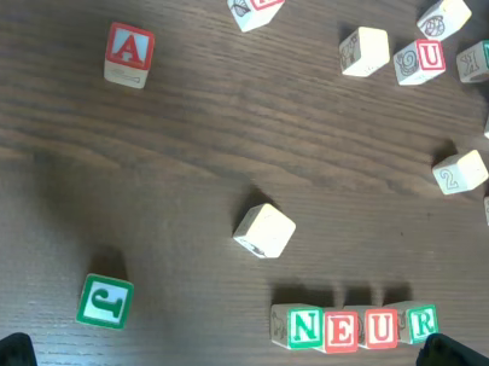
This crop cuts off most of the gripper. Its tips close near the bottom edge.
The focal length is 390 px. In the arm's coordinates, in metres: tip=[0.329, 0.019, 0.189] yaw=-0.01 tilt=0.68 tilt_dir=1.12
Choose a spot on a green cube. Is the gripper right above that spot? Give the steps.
Green cube: pixel (106, 295)
Where the gripper would land: (132, 302)
Gap right in the picture ≈ -0.019 m
Gap up in the picture ≈ 0.007 m
Picture right, in the arm's axes = (cos(yaw), sin(yaw)) = (cos(-0.01), sin(-0.01)) = (1.000, -0.010)
Picture up, in the arm's axes = (-sin(yaw), cos(yaw)) = (0.010, 1.000)
Move = gap right × picture right + gap up × picture up = -0.019 × (1.000, -0.010) + 0.007 × (0.010, 1.000) = (-0.019, 0.007) m
New position = tip + move = (0.329, 0.019) + (-0.019, 0.007) = (0.310, 0.026) m
Distance to move = √((-0.019)² + 0.007²) = 0.02025 m
Lined up (within 0.02 m)? 0.02025 ≥ 0.02, so no
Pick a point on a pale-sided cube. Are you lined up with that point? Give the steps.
Pale-sided cube: pixel (364, 48)
Where the gripper would land: (132, 302)
Gap right in the picture ≈ 0.181 m
Gap up in the picture ≈ 0.213 m
Picture right, in the arm's axes = (cos(yaw), sin(yaw)) = (cos(-0.01), sin(-0.01)) = (1.000, -0.010)
Picture up, in the arm's axes = (-sin(yaw), cos(yaw)) = (0.010, 1.000)
Move = gap right × picture right + gap up × picture up = 0.181 × (1.000, -0.010) + 0.213 × (0.010, 1.000) = (0.183, 0.211) m
New position = tip + move = (0.329, 0.019) + (0.183, 0.211) = (0.512, 0.230) m
Distance to move = √(0.183² + 0.211²) = 0.279 m
Lined up (within 0.02 m)? 0.279 ≥ 0.02, so no
